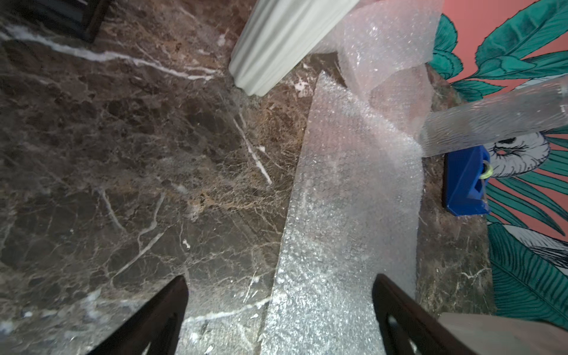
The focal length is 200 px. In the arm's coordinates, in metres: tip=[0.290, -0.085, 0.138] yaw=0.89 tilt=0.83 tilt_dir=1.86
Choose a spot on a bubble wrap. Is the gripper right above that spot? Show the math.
Bubble wrap: pixel (352, 221)
Going straight down, the gripper lands at: (213, 246)
Error right in the picture ≈ 0.209 m
Error up in the picture ≈ 0.017 m
Picture right, in the arm's axes = (cos(yaw), sin(yaw)) = (cos(0.89), sin(0.89)) = (0.629, 0.777)
Picture up, in the arm's axes = (-sin(yaw), cos(yaw)) = (-0.777, 0.629)
Move = error right × picture right + error up × picture up = 0.209 × (0.629, 0.777) + 0.017 × (-0.777, 0.629) = (0.118, 0.173) m
Goal = tip + move = (0.290, -0.085) + (0.118, 0.173) = (0.408, 0.088) m
Distance to move = √(0.118² + 0.173²) = 0.209 m
Lined up (within 0.02 m)? 0.209 ≥ 0.02, so no
